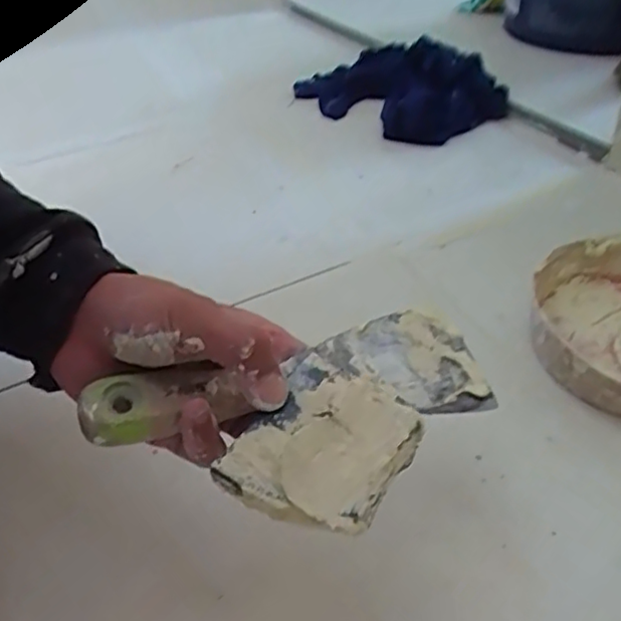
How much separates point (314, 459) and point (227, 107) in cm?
83.7

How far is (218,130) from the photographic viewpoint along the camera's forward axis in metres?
0.948

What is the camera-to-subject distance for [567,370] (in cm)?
47.2

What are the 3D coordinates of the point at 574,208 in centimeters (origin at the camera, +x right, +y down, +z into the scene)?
(28.8, -11.1, 71.6)

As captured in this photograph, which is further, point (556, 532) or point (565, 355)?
point (565, 355)

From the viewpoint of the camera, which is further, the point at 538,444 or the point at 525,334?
the point at 525,334

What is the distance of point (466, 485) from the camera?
1.409ft

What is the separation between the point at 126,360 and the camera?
0.291 metres

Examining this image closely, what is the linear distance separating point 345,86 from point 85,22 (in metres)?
0.686

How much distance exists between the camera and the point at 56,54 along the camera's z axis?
1.266m

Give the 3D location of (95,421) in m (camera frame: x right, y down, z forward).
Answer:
(-0.090, 0.047, 0.276)

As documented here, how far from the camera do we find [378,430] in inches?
10.01

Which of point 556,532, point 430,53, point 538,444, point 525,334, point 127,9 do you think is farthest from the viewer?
point 127,9

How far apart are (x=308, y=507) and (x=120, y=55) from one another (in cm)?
117.4

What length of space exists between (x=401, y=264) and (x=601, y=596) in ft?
1.144

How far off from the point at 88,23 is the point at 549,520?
1280 millimetres

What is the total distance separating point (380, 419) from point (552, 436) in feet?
0.798

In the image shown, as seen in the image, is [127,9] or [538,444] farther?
[127,9]

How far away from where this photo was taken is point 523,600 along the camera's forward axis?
1.223 ft

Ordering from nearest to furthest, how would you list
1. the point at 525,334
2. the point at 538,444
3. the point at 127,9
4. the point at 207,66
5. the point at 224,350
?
1. the point at 224,350
2. the point at 538,444
3. the point at 525,334
4. the point at 207,66
5. the point at 127,9

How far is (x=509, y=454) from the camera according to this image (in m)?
0.454

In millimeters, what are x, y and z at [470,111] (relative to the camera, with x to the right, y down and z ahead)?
(206, -257, 844)

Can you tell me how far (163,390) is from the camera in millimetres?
293
